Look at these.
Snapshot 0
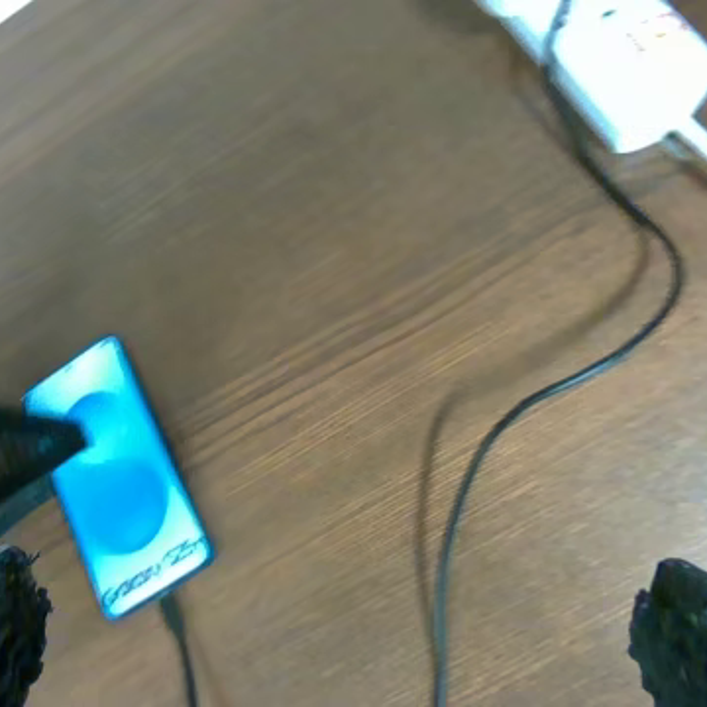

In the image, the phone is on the left.
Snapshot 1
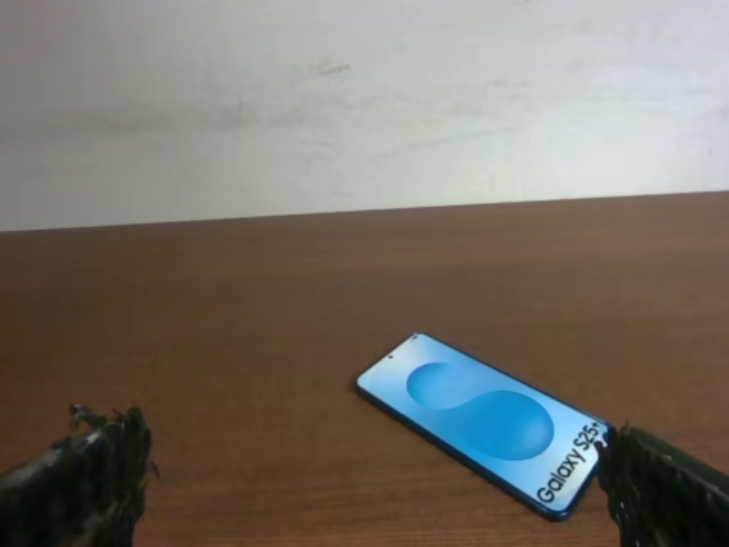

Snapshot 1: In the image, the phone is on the right.
